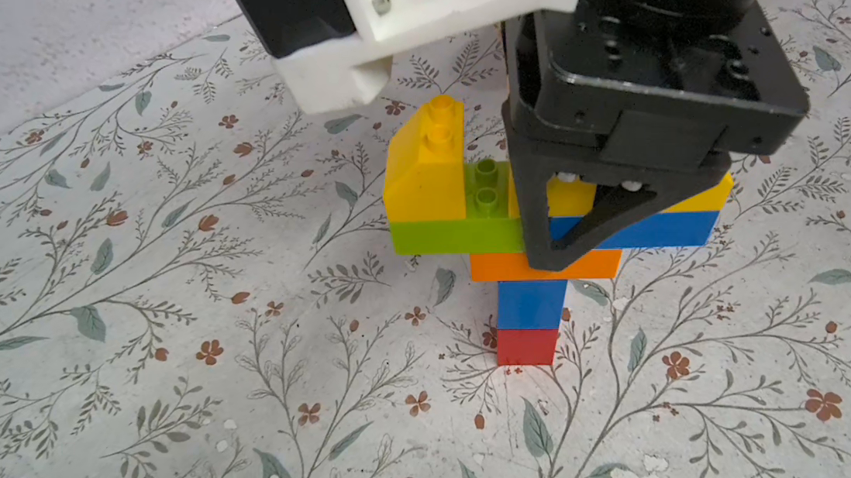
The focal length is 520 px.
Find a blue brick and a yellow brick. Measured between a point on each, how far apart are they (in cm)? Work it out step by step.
Blue brick: pixel (533, 300), depth ≈ 24.4 cm
Yellow brick: pixel (425, 155), depth ≈ 17.5 cm
Difference across the image ≈ 6.6 cm
Depth difference = 24.4 - 17.5 = 6.9 cm
Total distance = sqrt(difference across the image^2 + depth difference^2) = sqrt(6.6^2 + 6.9^2) = 9.5 cm
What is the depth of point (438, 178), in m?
0.178
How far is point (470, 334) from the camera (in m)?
0.307
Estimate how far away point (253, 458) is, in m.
0.281
